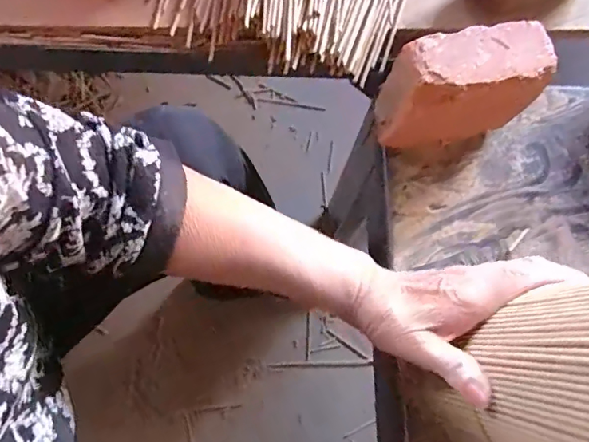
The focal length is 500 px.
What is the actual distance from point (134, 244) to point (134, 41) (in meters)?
0.24

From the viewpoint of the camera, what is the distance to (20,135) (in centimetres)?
27.7

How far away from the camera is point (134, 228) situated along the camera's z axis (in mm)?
335

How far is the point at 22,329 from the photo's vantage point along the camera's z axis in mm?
329

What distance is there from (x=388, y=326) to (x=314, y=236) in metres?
0.09

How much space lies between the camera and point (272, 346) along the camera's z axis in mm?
847

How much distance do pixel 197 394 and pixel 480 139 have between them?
2.009ft

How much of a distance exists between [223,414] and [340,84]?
631mm

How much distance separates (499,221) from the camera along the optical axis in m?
0.47

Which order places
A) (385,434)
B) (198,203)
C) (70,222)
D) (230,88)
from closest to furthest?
(70,222) < (198,203) < (385,434) < (230,88)

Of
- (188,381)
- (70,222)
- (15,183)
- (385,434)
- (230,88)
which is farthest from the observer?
(230,88)

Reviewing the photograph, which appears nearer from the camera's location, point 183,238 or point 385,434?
point 183,238

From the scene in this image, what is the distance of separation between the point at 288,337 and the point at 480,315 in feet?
1.78

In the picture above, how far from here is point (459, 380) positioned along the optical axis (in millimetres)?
319

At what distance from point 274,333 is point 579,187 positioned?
53.3 centimetres

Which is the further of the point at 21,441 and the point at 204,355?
the point at 204,355

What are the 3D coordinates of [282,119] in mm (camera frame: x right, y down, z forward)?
(-24, -194, 949)

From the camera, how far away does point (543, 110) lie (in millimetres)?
500

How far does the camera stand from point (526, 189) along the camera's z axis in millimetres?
477

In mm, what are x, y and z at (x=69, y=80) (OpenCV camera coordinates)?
(-224, -140, 496)

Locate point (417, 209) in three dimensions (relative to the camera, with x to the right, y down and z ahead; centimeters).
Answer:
(11.6, -1.1, 46.8)

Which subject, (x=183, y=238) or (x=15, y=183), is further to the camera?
(x=183, y=238)

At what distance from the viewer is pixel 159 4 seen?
0.48 m
